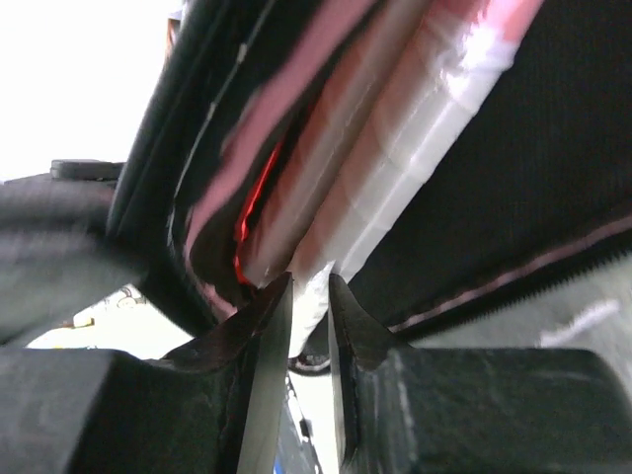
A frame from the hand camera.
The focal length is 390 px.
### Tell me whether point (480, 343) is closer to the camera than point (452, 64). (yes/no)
No

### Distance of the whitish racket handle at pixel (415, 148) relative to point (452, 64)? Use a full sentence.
The direct distance between point (452, 64) and the whitish racket handle at pixel (415, 148) works out to 2.4cm.

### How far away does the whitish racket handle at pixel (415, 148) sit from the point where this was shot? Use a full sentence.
Looking through the camera, the whitish racket handle at pixel (415, 148) is about 11.2cm away.

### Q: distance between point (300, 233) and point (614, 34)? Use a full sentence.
Going straight from point (300, 233) to point (614, 34) covers 11.0cm.

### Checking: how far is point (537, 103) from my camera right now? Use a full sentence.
Along the camera's viewing axis, point (537, 103) is 10.3cm out.

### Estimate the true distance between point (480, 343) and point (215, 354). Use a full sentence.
The Euclidean distance from point (480, 343) to point (215, 354) measures 8.8cm.

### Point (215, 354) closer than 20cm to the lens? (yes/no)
Yes

